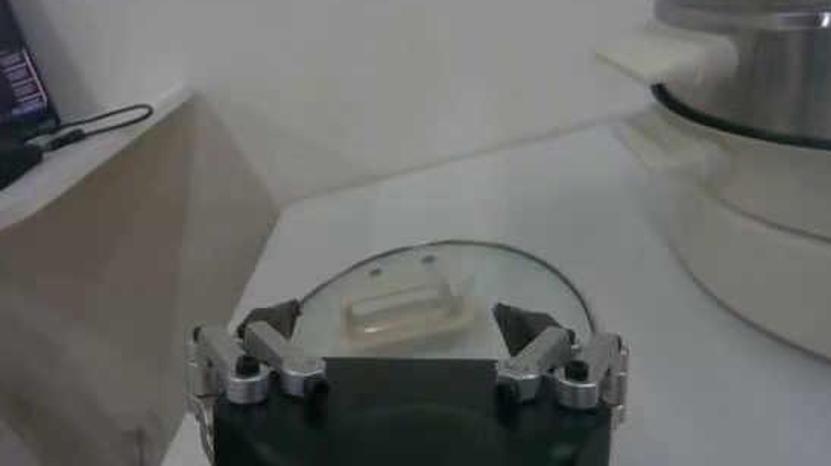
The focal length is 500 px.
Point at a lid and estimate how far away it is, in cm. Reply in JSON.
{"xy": [404, 307], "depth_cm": 38.2}
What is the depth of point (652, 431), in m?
0.29
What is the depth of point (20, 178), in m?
0.46
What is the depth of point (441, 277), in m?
0.38
